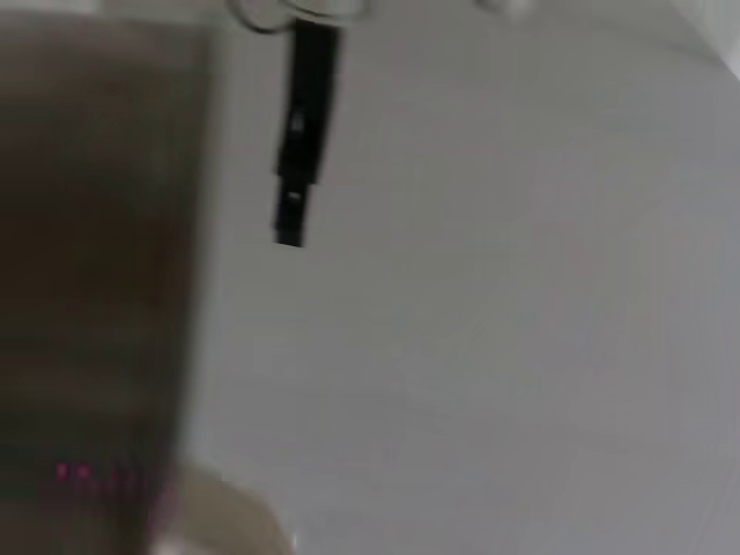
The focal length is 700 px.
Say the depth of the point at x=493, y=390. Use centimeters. 51.2cm.
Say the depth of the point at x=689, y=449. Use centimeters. 53.6cm.
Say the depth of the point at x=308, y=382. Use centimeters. 49.5cm.
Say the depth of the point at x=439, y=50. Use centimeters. 47.4cm.
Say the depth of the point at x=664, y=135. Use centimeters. 50.4cm.
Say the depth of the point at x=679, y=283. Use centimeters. 51.9cm.
